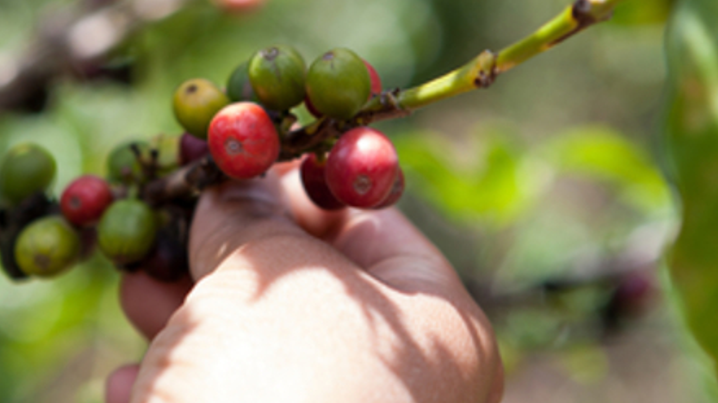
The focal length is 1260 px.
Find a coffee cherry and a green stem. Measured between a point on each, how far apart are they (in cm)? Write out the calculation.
Coffee cherry: pixel (361, 167), depth ≈ 22.9 cm
Green stem: pixel (584, 4), depth ≈ 21.8 cm
Difference in the image plane ≈ 4.8 cm
Depth difference = 22.9 − 21.8 = 1.1 cm
Total distance = √(difference in the image plane² + depth difference²) = √(4.8² + 1.1²) = 4.9 cm
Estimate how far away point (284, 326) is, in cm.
22.6
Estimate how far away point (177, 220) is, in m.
0.269
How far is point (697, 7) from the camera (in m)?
0.271
